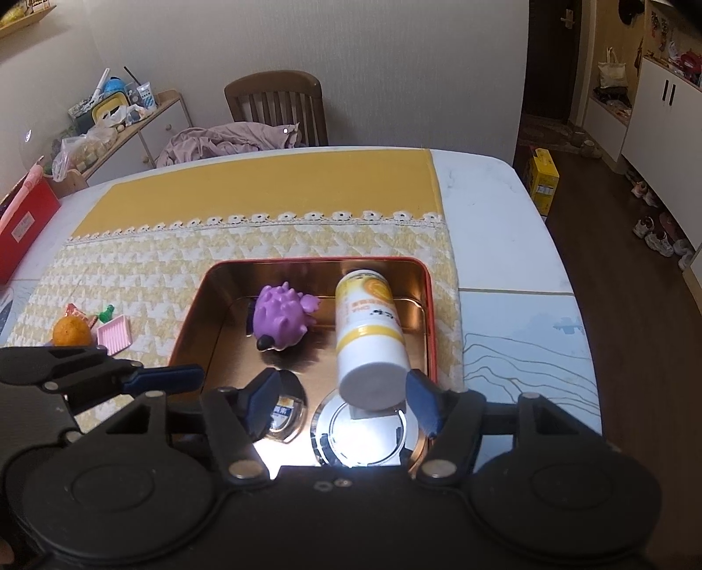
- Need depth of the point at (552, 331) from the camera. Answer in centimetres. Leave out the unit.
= 25.7
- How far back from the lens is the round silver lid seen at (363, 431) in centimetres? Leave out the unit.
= 19.9
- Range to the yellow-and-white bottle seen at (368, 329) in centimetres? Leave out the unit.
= 19.8
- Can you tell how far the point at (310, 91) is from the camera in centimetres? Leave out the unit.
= 81.3
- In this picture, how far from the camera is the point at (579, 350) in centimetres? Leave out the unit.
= 24.0
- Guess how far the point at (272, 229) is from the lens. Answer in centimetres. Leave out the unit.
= 38.0
